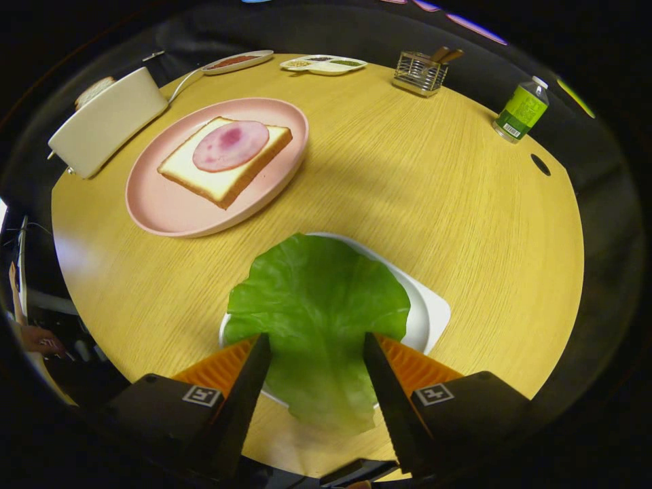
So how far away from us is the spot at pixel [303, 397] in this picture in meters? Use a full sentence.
Looking through the camera, the spot at pixel [303, 397] is about 0.119 meters away.
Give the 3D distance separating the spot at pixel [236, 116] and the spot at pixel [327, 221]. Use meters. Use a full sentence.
The direct distance between the spot at pixel [236, 116] and the spot at pixel [327, 221] works out to 0.201 meters.
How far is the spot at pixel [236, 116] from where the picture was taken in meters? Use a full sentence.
Looking through the camera, the spot at pixel [236, 116] is about 0.220 meters away.
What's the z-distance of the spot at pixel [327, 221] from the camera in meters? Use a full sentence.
Relative to the camera, the spot at pixel [327, 221] sits at a depth of 0.193 meters.
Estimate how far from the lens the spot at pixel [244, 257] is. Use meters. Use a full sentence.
The distance from the camera to the spot at pixel [244, 257] is 0.184 meters.
